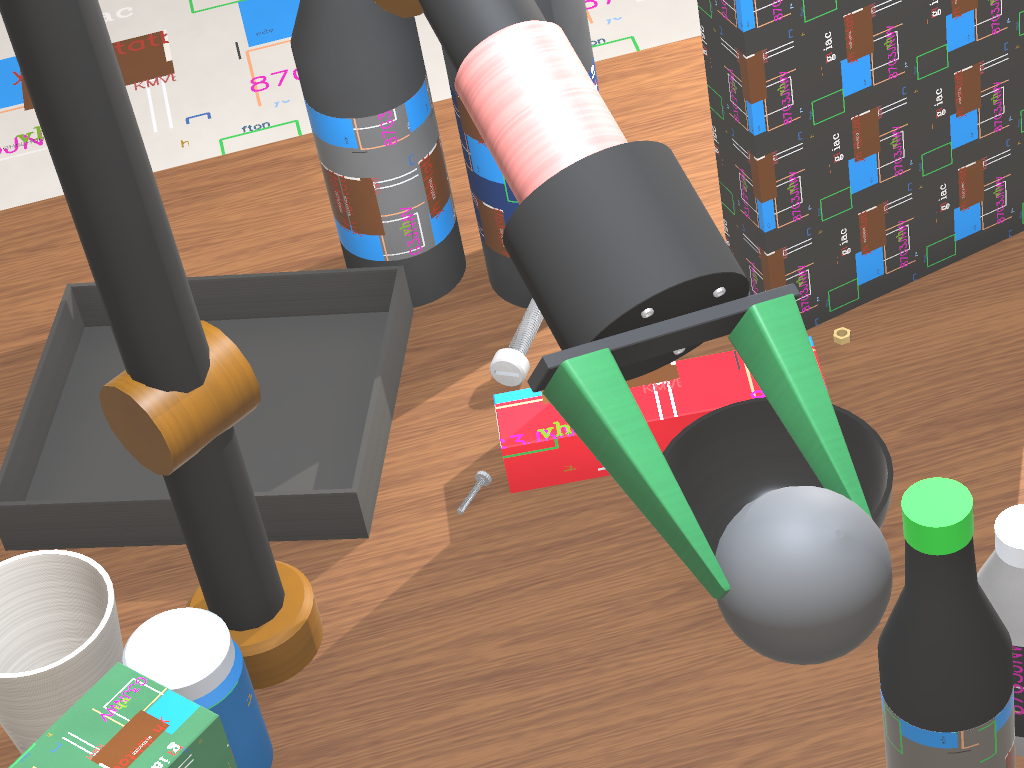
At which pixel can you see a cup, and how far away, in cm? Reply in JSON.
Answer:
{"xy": [49, 630], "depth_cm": 134.1}

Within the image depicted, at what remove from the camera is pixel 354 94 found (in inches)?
57.68

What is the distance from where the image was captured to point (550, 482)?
4.697ft

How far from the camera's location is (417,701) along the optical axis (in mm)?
1327

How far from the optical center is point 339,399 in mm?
1515

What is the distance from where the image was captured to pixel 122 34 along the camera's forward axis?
9.934 feet

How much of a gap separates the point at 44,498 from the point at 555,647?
0.346 m

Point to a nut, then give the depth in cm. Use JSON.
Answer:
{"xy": [843, 333], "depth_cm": 149.2}

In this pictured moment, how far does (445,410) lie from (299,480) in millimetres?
100

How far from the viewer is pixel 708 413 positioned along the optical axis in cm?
137.8

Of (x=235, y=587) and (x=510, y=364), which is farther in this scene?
(x=510, y=364)

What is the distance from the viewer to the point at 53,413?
1.543 m

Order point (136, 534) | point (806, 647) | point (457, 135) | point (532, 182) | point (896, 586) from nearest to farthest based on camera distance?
point (806, 647)
point (532, 182)
point (896, 586)
point (136, 534)
point (457, 135)

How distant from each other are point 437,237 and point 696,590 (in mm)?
319

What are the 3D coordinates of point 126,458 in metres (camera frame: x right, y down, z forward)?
(-0.234, 0.045, 1.504)

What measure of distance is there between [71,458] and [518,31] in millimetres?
617

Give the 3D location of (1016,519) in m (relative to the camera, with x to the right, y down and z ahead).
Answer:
(0.238, 0.064, 1.170)

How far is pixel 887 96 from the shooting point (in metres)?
1.422

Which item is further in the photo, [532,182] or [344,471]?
[344,471]
